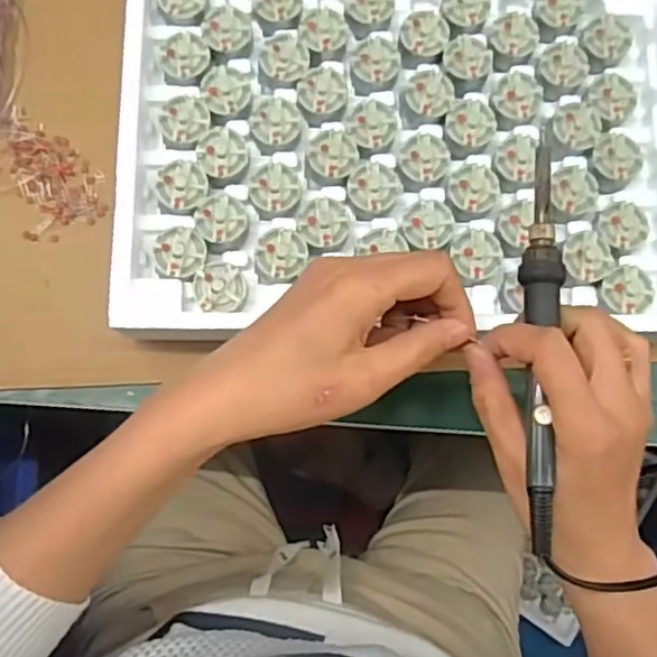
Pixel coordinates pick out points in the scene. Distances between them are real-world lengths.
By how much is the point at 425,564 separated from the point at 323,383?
385mm

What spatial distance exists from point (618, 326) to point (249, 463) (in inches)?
16.55

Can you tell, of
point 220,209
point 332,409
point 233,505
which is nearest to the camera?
point 332,409

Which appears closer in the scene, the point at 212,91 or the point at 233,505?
the point at 212,91

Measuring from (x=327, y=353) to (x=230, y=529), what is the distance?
1.215ft

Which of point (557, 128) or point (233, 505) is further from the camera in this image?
point (233, 505)

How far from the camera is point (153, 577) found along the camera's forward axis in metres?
0.567

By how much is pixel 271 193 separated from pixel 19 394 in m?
0.198

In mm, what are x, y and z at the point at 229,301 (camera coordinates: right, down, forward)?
(-58, -16, 402)

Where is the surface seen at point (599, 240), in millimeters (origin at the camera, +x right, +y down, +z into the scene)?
(164, -53, 415)

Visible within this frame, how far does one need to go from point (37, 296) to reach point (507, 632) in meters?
0.472

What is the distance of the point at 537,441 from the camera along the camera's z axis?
32.1cm

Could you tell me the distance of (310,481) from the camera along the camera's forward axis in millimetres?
1015

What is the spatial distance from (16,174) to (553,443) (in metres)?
0.372

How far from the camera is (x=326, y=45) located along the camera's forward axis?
1.430 feet

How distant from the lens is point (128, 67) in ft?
1.371

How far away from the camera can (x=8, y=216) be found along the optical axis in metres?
0.450

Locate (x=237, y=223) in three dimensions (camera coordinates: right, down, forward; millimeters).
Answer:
(-54, -62, 411)

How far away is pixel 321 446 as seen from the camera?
3.332 ft

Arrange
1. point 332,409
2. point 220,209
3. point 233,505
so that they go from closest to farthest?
point 332,409 → point 220,209 → point 233,505

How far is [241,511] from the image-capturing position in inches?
24.97

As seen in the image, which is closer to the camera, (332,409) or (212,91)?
(332,409)

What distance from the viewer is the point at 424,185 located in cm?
42.8
